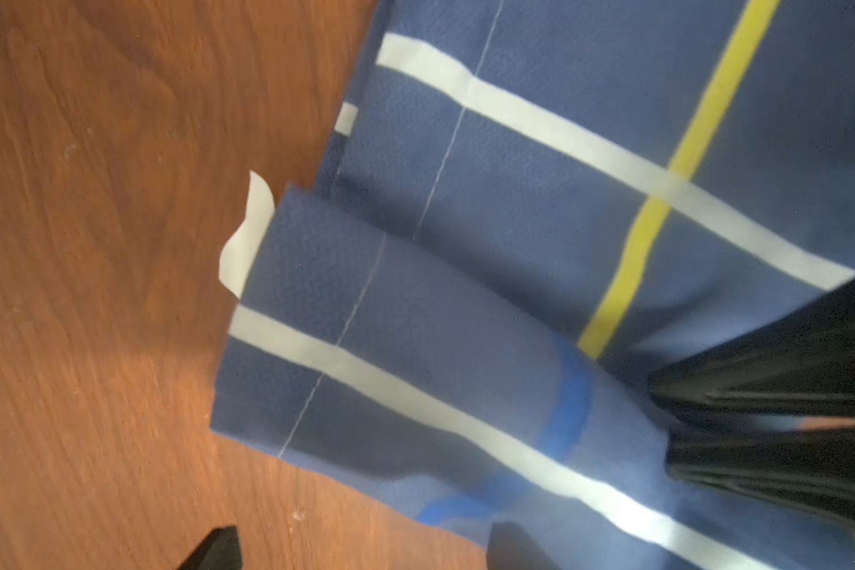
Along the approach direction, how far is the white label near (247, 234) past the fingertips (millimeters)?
69 millimeters.

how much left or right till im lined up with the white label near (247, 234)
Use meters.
0.044 meters to the left.

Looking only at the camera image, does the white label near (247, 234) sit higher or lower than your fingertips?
Higher.

